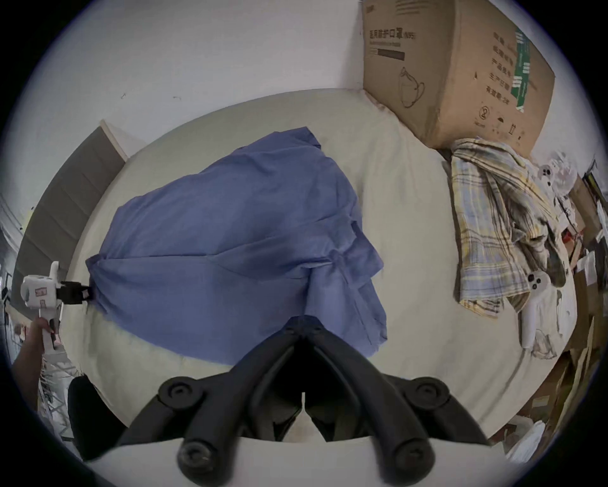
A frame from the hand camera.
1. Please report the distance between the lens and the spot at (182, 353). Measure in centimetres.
17.0 centimetres.
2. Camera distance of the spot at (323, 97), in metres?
0.541 metres.
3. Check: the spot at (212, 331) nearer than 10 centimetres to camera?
No.
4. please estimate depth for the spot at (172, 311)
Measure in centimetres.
19.8 centimetres.
